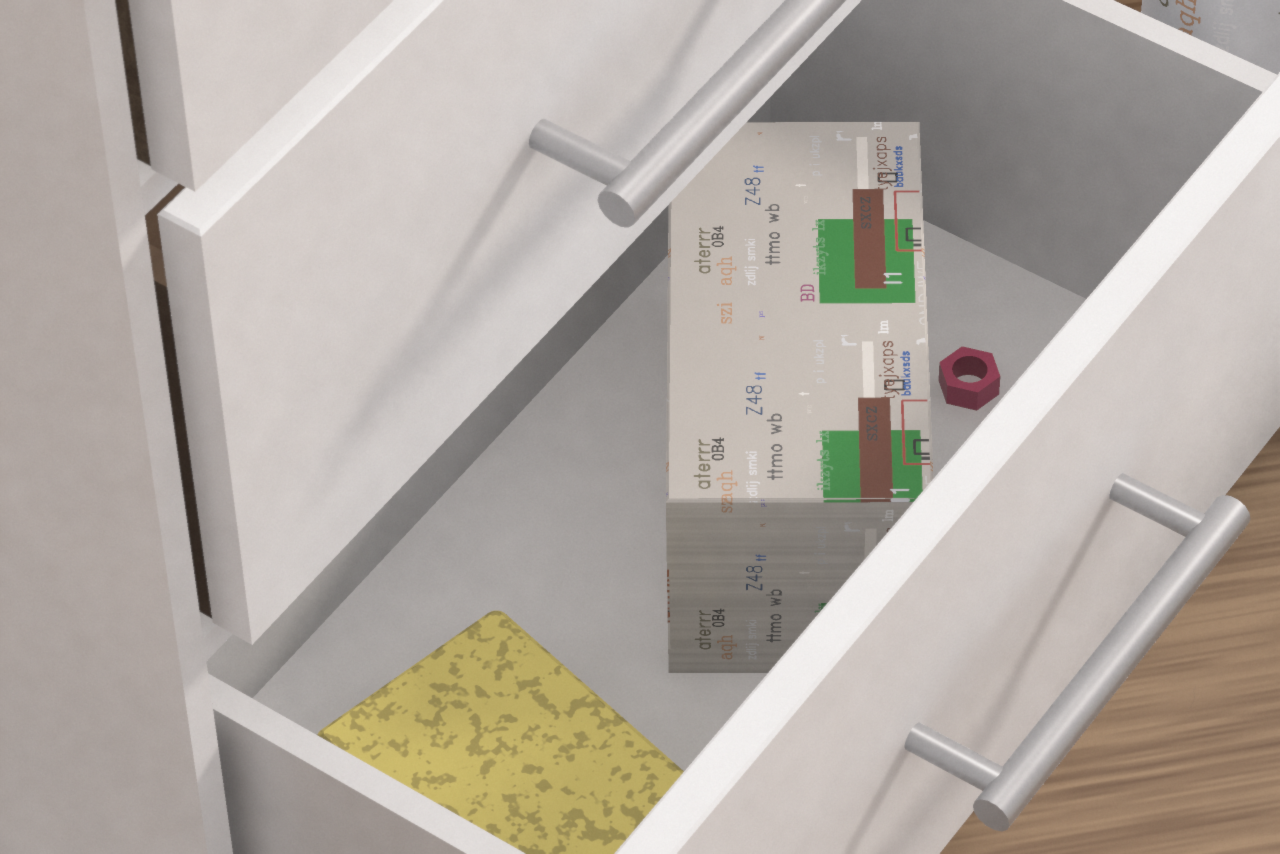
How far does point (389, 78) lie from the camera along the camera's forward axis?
1.048 m

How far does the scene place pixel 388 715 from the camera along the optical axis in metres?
1.260

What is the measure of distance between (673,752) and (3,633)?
8.41 inches

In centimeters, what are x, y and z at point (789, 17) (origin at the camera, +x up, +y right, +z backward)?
(10.0, 3.7, -114.2)

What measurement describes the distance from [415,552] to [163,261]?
307 millimetres

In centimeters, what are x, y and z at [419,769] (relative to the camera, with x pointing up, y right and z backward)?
(-9.2, -5.9, -124.8)

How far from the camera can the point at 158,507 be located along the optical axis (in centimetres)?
107.0

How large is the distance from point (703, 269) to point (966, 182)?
12.4 centimetres

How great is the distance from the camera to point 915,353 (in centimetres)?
127.9

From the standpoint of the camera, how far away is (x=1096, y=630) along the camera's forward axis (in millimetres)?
1296

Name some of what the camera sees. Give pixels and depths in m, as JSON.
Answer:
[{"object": "box", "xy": [790, 380], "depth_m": 1.274}]

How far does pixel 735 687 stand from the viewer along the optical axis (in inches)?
51.21

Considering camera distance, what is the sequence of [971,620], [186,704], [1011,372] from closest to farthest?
[186,704] → [971,620] → [1011,372]

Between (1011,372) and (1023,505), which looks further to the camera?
(1011,372)

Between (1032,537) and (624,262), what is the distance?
0.217 m

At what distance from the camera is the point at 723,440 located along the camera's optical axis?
4.134 ft

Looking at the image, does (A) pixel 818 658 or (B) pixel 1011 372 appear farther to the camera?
(B) pixel 1011 372

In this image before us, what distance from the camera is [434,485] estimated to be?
134.0cm
